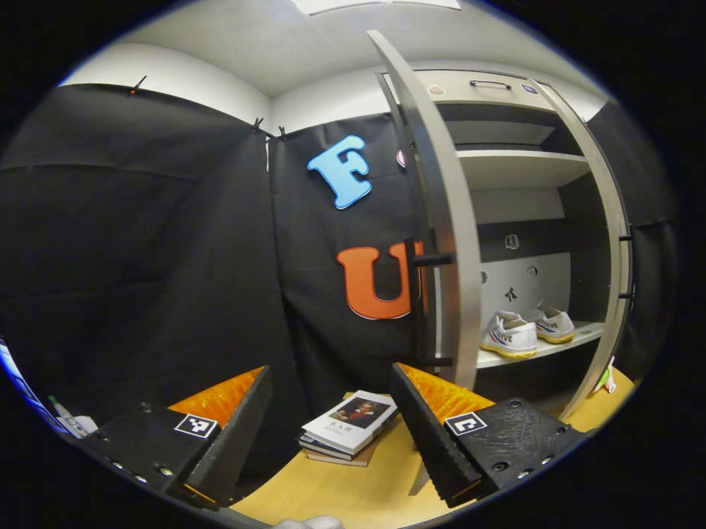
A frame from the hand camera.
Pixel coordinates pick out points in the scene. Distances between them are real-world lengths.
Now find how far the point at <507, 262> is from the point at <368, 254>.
48.6 cm.
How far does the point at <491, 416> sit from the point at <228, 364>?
80.7 cm.
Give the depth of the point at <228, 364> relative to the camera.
64.2 cm.
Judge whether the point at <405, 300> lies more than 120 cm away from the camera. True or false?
False.
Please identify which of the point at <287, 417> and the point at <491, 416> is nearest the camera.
The point at <491, 416>.
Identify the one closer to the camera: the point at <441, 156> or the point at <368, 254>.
The point at <441, 156>.
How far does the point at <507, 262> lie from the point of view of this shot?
57.2 cm.
